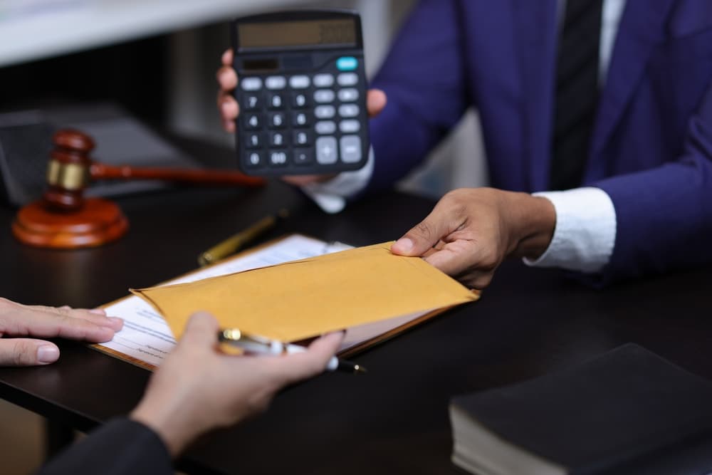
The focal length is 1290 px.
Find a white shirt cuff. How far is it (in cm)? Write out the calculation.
Location: (579, 231)
Edge pixels: (568, 269), (592, 187)
Span in the image = √((592 - 568)² + (269 - 187)²) = 85 px
Real span ≈ 7.1 cm
Depth = focal length × real span / span in the image = 1290 × 7.1 / 85 = 107.8 cm
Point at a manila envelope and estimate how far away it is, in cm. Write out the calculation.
Location: (313, 293)
Edge pixels: (131, 290), (475, 293)
Span in the image = √((475 - 131)² + (293 - 290)²) = 344 px
Real span ≈ 23.6 cm
Depth = focal length × real span / span in the image = 1290 × 23.6 / 344 = 88.5 cm
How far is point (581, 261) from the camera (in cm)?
107.8
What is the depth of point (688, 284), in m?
1.107
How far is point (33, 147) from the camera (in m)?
1.292
